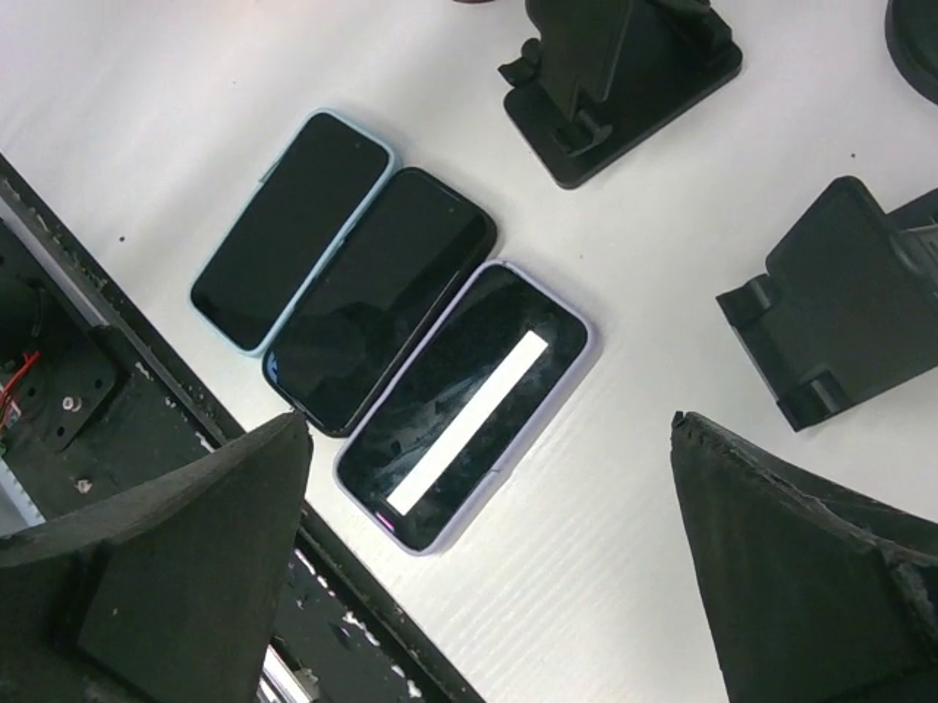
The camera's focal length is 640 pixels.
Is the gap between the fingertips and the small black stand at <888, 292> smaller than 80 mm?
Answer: No
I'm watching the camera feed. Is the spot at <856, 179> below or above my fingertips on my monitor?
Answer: Above
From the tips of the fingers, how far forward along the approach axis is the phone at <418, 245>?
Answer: Around 188 mm
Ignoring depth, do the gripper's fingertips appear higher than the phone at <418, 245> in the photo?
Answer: No
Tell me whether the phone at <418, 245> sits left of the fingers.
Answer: Yes
